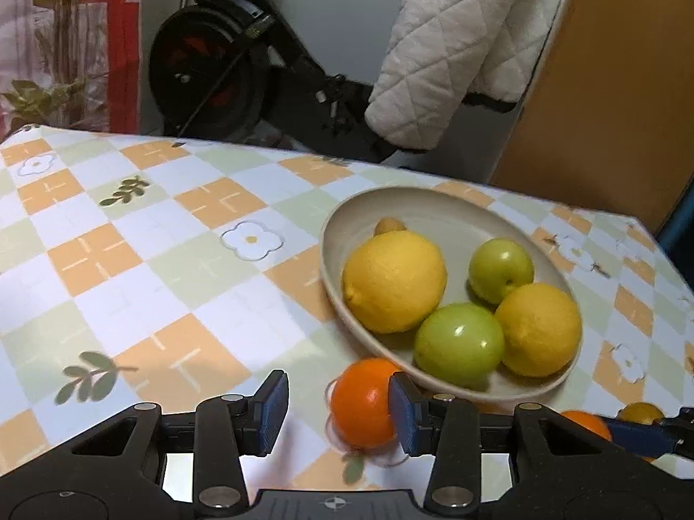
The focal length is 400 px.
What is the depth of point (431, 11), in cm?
57.4
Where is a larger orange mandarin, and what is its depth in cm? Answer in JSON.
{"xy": [361, 417], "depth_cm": 16.9}
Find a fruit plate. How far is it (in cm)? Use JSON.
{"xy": [458, 226], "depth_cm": 32.4}
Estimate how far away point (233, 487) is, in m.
0.06
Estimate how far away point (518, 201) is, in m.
0.42
